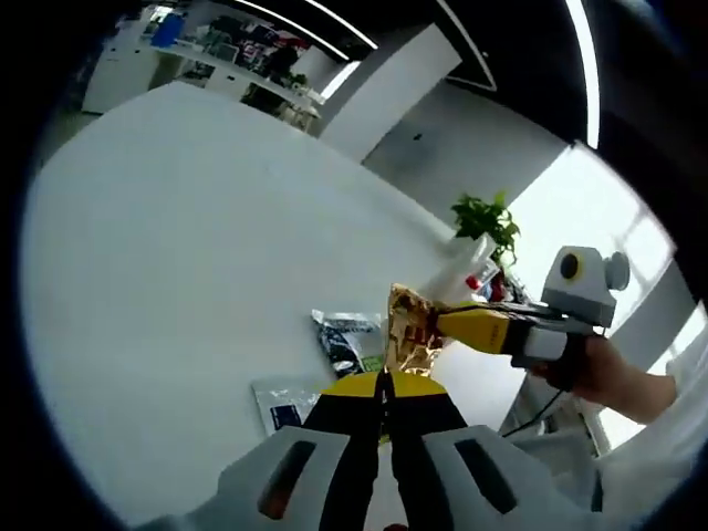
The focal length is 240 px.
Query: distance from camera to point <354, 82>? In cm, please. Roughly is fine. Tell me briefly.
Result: From the viewpoint of this photo, point <354, 82> is 205 centimeters away.
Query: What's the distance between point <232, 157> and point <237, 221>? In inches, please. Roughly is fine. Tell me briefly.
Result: Between point <232, 157> and point <237, 221>, the distance is 8 inches.
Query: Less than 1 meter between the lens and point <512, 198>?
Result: nope
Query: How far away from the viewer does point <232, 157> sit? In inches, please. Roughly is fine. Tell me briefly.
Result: Point <232, 157> is at a depth of 14 inches.
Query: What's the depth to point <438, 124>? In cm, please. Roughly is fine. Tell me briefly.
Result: Point <438, 124> appears at a camera distance of 276 centimeters.
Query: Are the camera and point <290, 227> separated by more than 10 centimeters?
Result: yep
